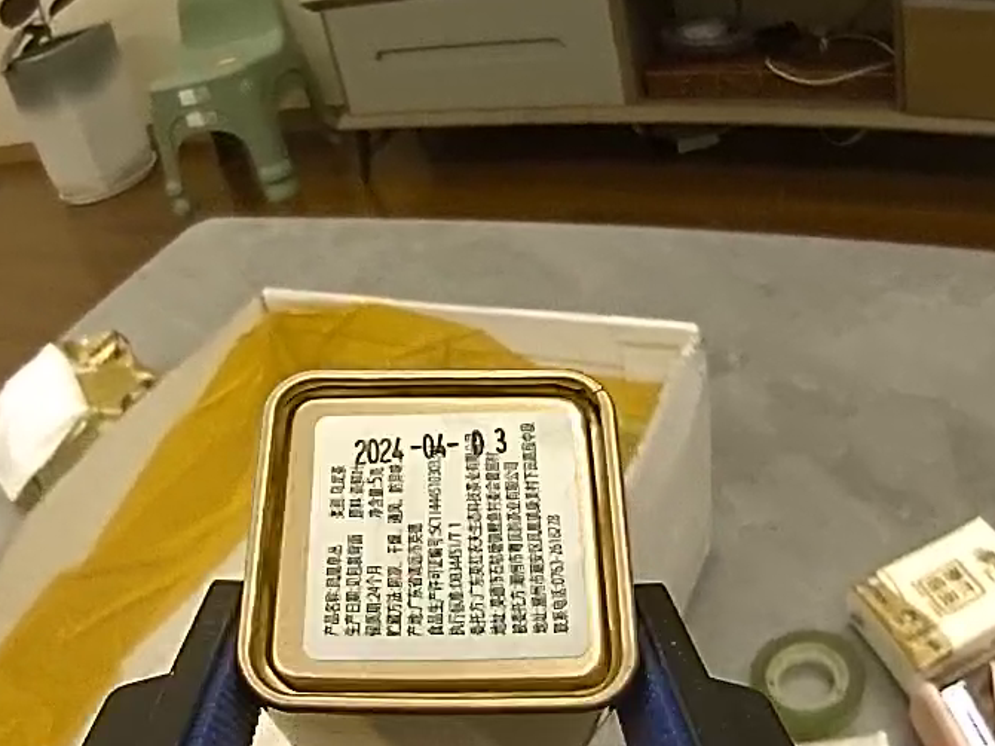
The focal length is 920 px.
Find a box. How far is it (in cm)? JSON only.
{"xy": [948, 605], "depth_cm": 31.4}
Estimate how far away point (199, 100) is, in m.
1.959
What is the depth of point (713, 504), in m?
0.430
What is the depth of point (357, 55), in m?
1.786
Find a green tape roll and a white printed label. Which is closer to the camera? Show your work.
Green tape roll: at (816, 672), depth ≈ 33.5 cm
White printed label: at (444, 525), depth ≈ 11.0 cm
Compare the depths: 11.0 < 33.5
Answer: white printed label
